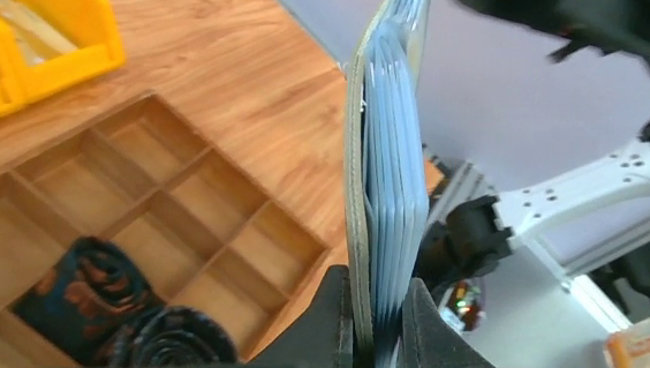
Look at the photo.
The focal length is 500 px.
<question>Measure the straight-line distance from the spot at (259, 215) to the spot at (530, 313). Measure in centimetres.</question>
<answer>49.7 centimeters</answer>
<question>please estimate depth for the spot at (78, 258)
Measure in centimetres.</question>
<answer>38.8 centimeters</answer>
<question>How far from the camera would you say the spot at (218, 269) is, in centimetres?</question>
<answer>51.6 centimeters</answer>
<question>Is distance camera to the spot at (267, 19) smaller than 110 centimeters? True or false?</question>
<answer>true</answer>
<question>Which sits further from the lens, the spot at (530, 313) or the spot at (31, 367)?</question>
<answer>the spot at (530, 313)</answer>
<question>Not the pixel distance, the real one: how far is the spot at (78, 258) from the spot at (24, 220), in centimetres?</question>
<answer>10.3 centimeters</answer>
<question>Pick the farther one: the spot at (24, 220) or the spot at (259, 215).</question>
<answer>the spot at (259, 215)</answer>
<question>What is the Euclidean distance between the spot at (31, 367) and the spot at (218, 269), in centimetres?</question>
<answer>17.6 centimeters</answer>
